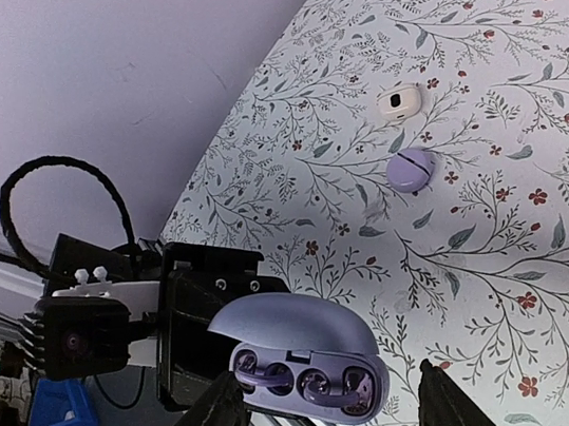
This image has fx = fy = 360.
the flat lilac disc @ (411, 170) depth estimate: 14 inches
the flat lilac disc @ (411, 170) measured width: 2 inches
